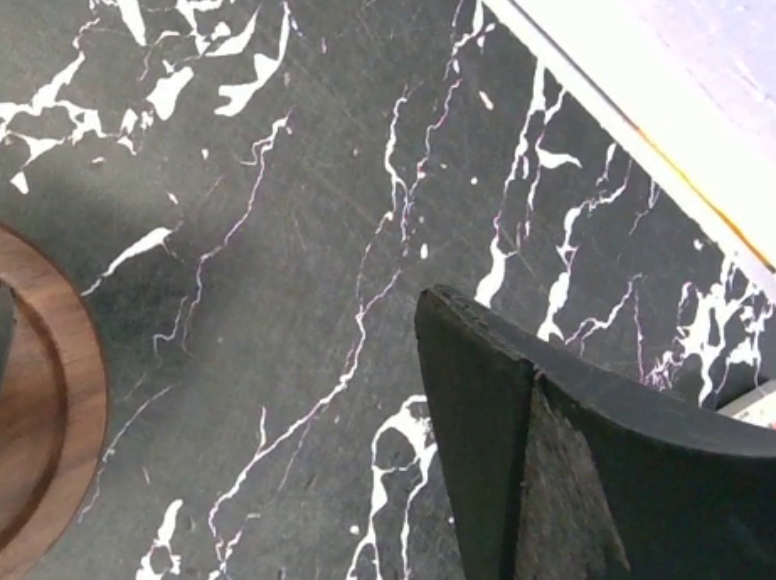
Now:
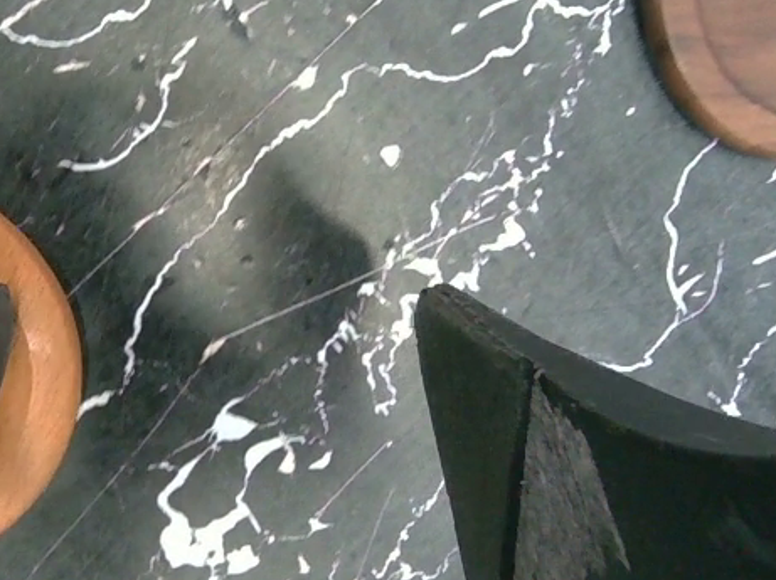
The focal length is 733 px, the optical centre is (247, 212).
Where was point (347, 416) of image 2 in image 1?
out of view
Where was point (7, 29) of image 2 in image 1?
out of view
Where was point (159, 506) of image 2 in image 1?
out of view
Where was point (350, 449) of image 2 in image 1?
out of view
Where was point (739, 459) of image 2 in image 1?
on the gripper
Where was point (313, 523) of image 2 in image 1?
out of view
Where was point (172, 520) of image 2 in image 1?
out of view
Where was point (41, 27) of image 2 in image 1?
out of view
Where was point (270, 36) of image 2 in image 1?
out of view
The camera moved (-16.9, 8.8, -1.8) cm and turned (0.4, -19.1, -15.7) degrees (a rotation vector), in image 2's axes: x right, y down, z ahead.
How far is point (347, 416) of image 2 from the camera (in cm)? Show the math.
In image 1: out of view, so can't triangulate
Depth by eye ≈ 17.6 cm
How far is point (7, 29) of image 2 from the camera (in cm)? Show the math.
In image 1: out of view, so can't triangulate
Depth by eye ≈ 15.4 cm
